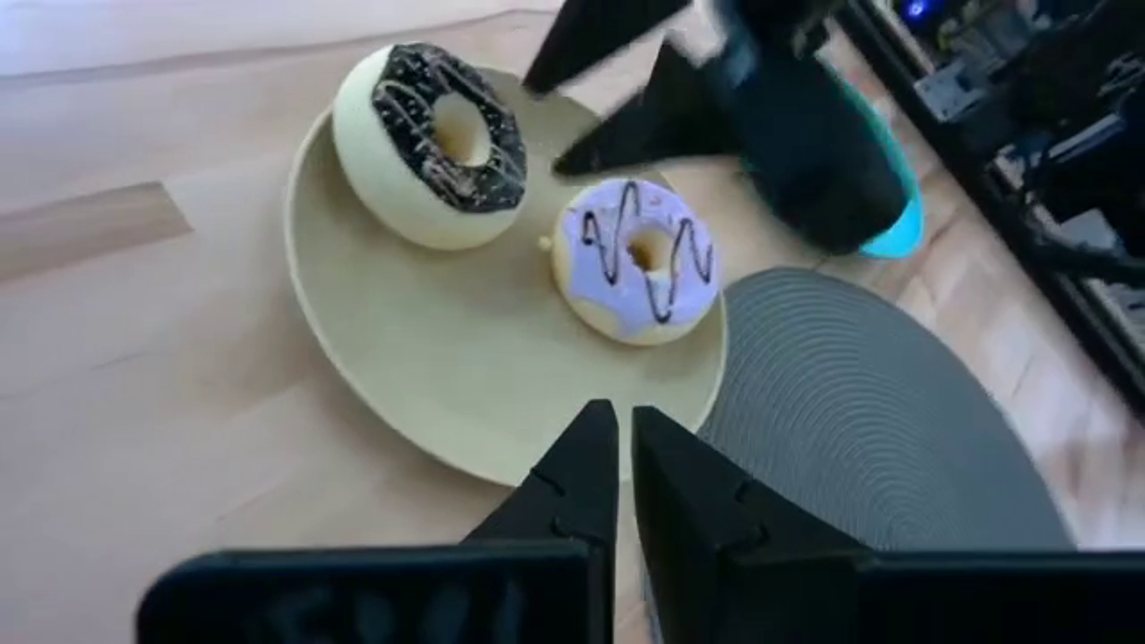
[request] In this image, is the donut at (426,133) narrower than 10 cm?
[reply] Yes.
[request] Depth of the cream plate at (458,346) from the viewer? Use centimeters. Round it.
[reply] 22
